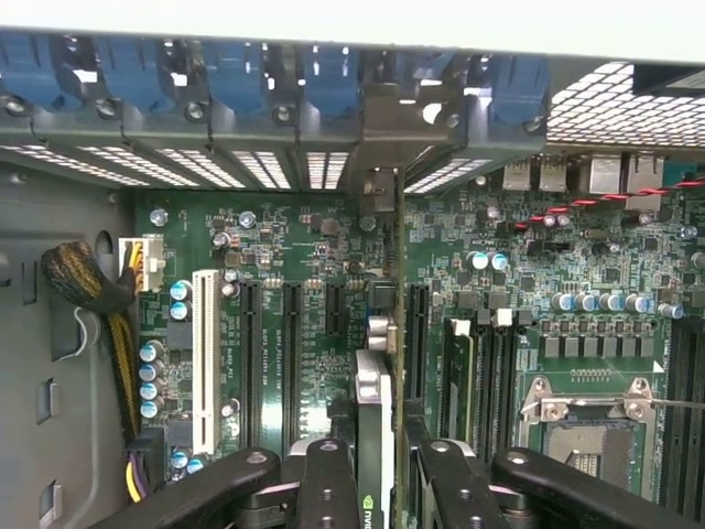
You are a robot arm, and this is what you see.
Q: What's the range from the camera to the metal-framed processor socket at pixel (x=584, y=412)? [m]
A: Its depth is about 0.229 m.
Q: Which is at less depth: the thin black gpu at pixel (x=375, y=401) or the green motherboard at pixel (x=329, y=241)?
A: The thin black gpu is closer to the camera.
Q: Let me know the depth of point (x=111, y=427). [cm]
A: Roughly 20.1 cm.
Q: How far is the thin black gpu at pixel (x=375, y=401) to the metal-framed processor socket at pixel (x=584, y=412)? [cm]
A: 15.2 cm or so.
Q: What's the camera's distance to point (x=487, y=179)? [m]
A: Looks like 0.215 m.
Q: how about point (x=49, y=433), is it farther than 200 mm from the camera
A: No
